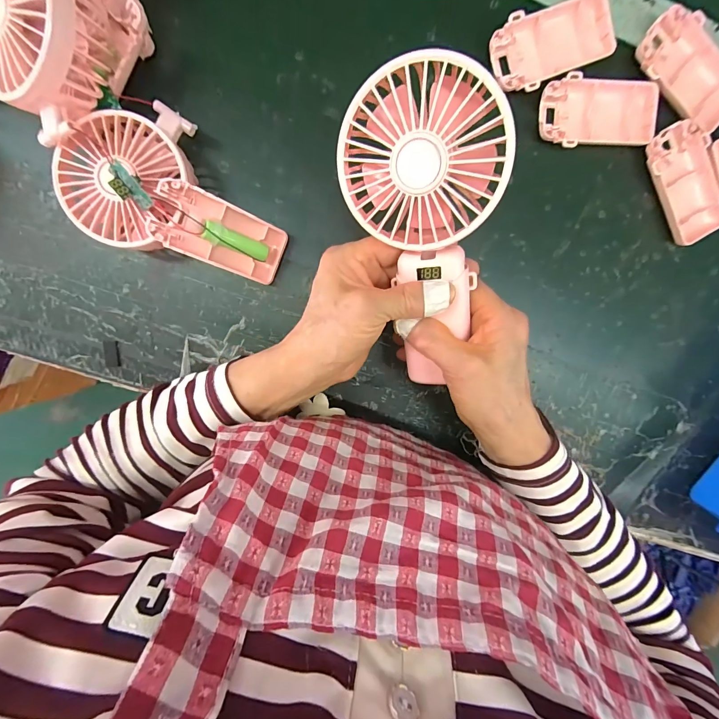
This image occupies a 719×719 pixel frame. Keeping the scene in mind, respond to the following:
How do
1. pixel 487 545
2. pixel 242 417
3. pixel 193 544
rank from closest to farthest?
pixel 193 544 < pixel 487 545 < pixel 242 417

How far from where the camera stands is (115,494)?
230mm

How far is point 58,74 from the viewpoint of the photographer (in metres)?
0.20

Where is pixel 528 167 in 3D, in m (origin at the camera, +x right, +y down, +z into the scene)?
(0.142, -0.162, 0.297)

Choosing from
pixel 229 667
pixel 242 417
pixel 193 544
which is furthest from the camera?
pixel 242 417

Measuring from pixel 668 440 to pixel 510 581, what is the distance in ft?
1.01

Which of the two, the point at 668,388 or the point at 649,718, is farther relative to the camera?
the point at 668,388

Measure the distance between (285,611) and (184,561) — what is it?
0.04 metres

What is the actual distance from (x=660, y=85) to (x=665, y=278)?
0.516 feet

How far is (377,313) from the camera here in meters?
0.20

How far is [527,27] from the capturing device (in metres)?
0.27

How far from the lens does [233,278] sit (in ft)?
0.97

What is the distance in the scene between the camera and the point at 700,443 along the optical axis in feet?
1.18

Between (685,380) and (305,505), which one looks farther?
(685,380)

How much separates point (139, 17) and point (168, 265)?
15.9 centimetres

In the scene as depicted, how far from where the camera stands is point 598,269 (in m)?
0.32

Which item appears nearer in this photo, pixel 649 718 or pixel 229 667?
pixel 229 667

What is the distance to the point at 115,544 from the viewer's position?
16.2 centimetres

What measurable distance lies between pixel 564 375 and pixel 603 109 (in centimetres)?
22.4

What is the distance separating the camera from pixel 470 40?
0.892 feet

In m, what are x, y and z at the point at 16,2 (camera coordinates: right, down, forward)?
(-0.193, -0.200, 0.191)

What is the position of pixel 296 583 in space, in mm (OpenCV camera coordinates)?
(-25, 89, 142)

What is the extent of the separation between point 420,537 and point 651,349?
31.4cm
